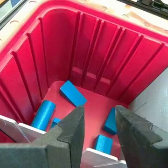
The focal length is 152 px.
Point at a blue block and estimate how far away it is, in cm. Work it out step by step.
Position in the image: (72, 93)
Opposite edges: (62, 84), (83, 105)
Size in pixels = sqrt((83 - 62)^2 + (105 - 84)^2) = 30 px
Actual size: about 6.7 cm
Distance from the camera = focal length * actual size / size in pixels = 152 * 6.7 / 30 = 33.9 cm
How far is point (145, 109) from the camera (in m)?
0.271
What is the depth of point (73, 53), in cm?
28.6
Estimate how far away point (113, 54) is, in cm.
25.9
